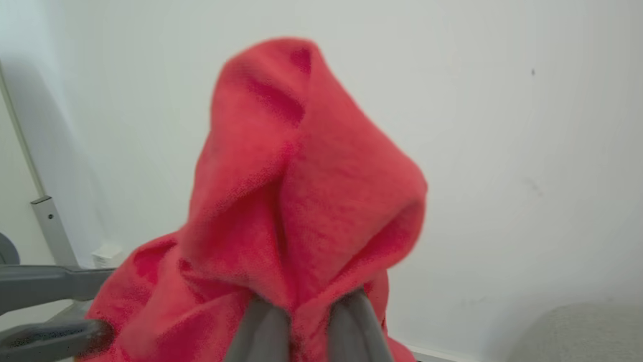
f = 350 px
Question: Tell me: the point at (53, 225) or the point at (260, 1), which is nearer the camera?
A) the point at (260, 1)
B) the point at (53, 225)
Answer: A

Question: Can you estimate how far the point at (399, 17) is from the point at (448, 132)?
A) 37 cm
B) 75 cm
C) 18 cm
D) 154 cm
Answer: C

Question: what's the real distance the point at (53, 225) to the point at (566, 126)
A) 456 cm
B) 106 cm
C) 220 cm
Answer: B

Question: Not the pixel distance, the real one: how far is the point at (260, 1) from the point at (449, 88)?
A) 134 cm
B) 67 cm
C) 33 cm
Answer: C

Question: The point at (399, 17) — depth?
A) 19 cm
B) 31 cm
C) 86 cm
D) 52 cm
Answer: D

